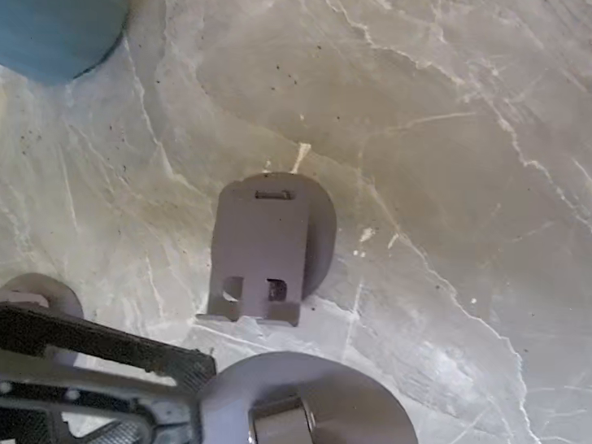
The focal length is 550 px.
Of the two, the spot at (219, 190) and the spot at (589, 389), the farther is the spot at (219, 190).
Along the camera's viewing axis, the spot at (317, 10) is 39.5 cm out.
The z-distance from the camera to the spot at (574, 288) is 29.4 cm.
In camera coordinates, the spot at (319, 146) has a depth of 36.4 cm.
